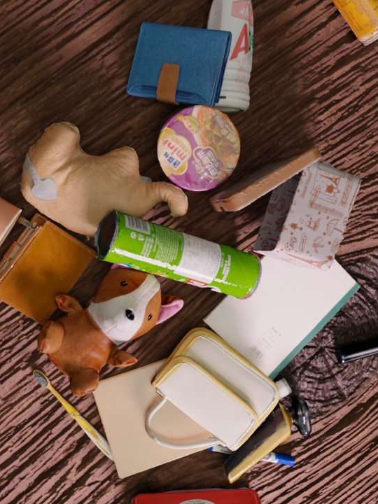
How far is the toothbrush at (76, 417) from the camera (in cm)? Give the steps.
Edge pixels: (34, 370), (113, 457)
Actual size across the line of sight ≈ 17.5 cm
Size in the image = √((113 - 34)² + (457 - 370)²) = 118 px
Focal length ≈ 640 px
Depth = focal length · actual size / size in the image = 640 · 17.5 / 118 = 94.9 cm
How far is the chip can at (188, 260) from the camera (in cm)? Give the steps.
Edge pixels: (97, 230), (259, 281)
Actual size across the line of sight ≈ 23.5 cm
Size in the image = √((259 - 97)² + (281 - 230)²) = 170 px
Depth = focal length · actual size / size in the image = 640 · 23.5 / 170 = 88.5 cm
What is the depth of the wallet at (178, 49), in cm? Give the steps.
Edge pixels: (133, 56), (224, 71)
Actual size across the line of sight ≈ 12.6 cm
Size in the image = √((224 - 133)² + (71 - 56)²) = 92 px
Depth = focal length · actual size / size in the image = 640 · 12.6 / 92 = 87.7 cm
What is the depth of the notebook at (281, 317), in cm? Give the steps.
Edge pixels: (335, 260), (243, 355)
Actual size across the line of sight ≈ 20.4 cm
Size in the image = √((335 - 243)² + (355 - 260)²) = 132 px
Depth = focal length · actual size / size in the image = 640 · 20.4 / 132 = 98.9 cm
